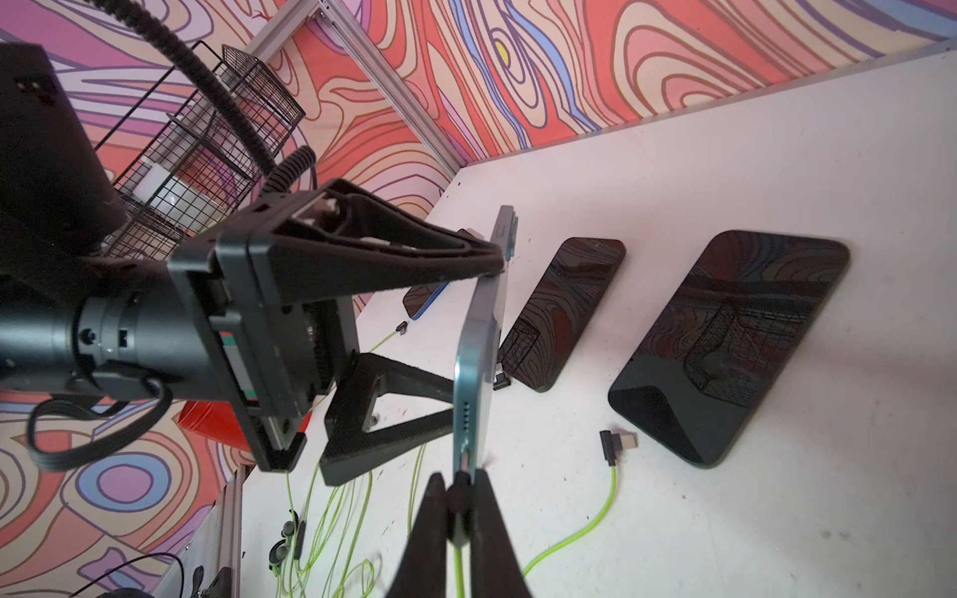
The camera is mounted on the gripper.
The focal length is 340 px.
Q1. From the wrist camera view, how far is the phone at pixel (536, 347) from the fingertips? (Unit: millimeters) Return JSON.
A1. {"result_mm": 224}

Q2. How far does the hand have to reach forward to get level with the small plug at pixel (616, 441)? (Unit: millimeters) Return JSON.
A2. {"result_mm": 97}

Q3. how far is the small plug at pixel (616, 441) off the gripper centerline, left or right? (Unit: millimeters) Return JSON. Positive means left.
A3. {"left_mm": -101}

